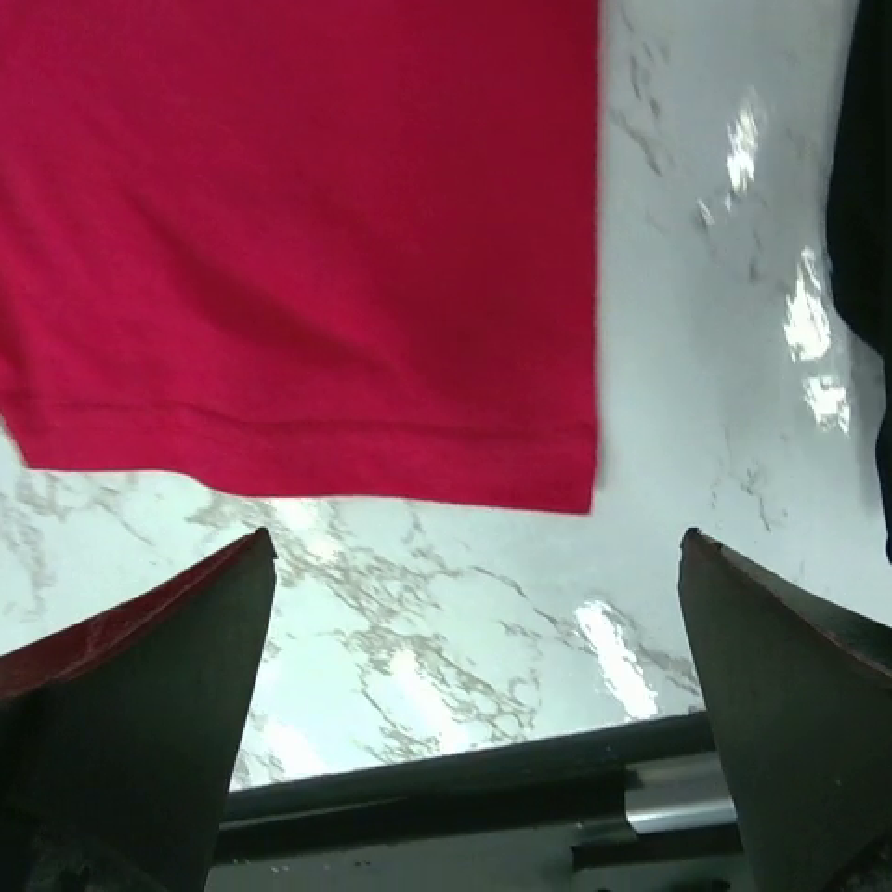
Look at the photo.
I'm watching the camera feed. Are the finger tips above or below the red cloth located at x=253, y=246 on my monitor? Below
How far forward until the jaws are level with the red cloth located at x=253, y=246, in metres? Approx. 0.066 m
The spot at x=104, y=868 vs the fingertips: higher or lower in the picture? Lower
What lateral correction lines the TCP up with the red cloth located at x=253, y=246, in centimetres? Left: 5.1 cm
